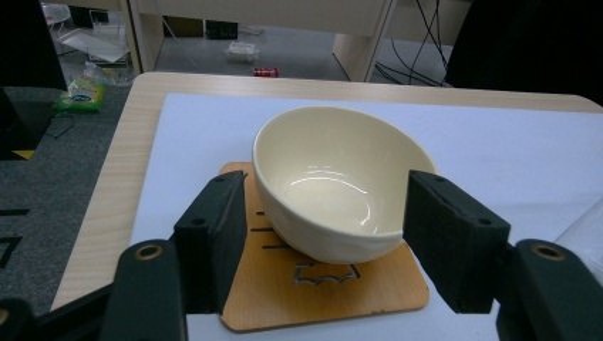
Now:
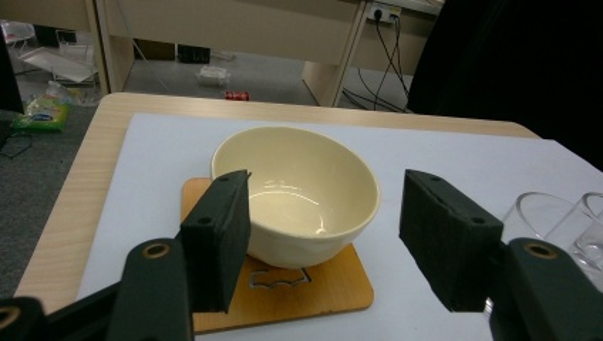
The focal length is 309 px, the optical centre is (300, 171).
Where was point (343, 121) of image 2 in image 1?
[384, 98]
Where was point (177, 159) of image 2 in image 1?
[212, 142]
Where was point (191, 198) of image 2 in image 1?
hidden
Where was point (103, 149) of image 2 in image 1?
[138, 132]
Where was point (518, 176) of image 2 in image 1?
[588, 159]
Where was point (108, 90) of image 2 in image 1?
[141, 69]
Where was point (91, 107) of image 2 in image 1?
[125, 87]
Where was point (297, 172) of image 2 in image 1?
[342, 156]
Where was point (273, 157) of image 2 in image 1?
[316, 139]
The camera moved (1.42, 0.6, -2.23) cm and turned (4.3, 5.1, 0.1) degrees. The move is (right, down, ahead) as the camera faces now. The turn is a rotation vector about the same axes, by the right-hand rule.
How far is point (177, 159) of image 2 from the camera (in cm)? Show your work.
Same point in image 1: (212, 142)
Lens distortion: small
Corrected for the turn = (212, 142) rotated by (-4.3, -5.1, -0.1) degrees = (182, 165)
Disparity in y = 165 - 159 = 6 px, too small to triangulate
Depth by eye ≈ 30.6 cm
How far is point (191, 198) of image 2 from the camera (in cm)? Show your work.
Same point in image 1: hidden, so can't triangulate
Depth by eye ≈ 26.7 cm
